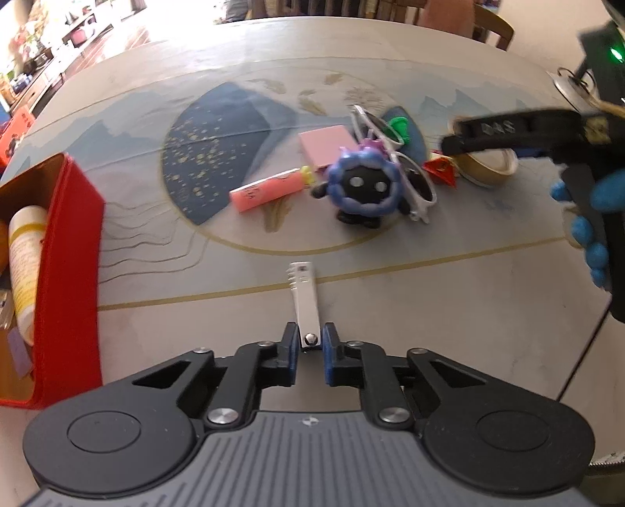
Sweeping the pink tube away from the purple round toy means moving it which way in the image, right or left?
left

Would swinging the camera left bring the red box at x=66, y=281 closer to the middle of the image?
yes

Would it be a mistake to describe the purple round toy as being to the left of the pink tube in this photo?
yes

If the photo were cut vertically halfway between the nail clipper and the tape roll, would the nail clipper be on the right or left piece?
left

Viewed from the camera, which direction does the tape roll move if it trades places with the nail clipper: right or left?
left

